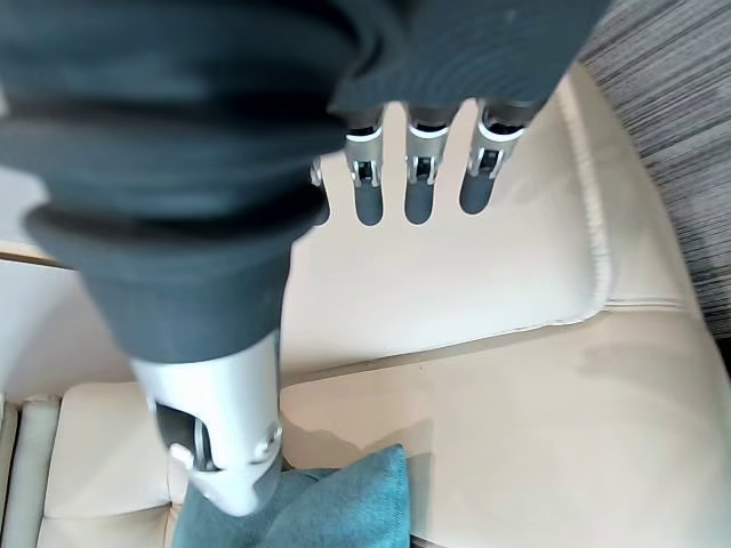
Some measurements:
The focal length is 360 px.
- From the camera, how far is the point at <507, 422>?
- 0.314 meters
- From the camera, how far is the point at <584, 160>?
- 0.240 meters
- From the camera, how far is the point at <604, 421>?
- 0.271 meters
